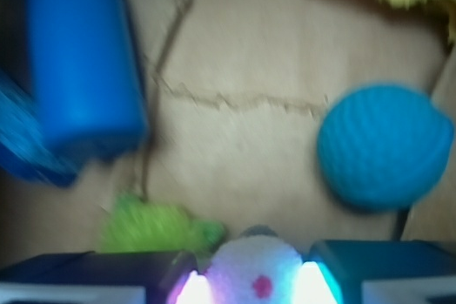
Measured across, the blue knitted ball at pixel (x=385, y=146) comes to 3.8cm.
In camera coordinates, the blue knitted ball at pixel (x=385, y=146) has a depth of 7.8cm.
